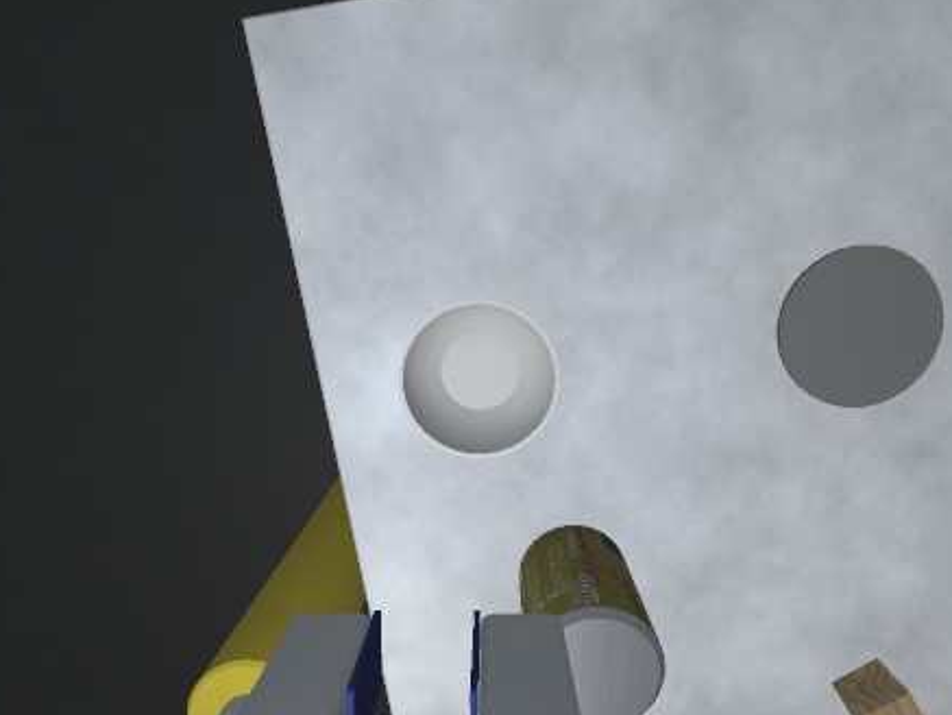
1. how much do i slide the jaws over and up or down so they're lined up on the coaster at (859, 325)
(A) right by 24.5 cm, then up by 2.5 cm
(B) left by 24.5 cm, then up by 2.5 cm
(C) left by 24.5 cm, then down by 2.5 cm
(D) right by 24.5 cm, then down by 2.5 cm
A
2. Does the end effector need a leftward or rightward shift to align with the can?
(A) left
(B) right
B
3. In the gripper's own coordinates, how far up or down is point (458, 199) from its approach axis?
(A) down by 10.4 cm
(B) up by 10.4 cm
B
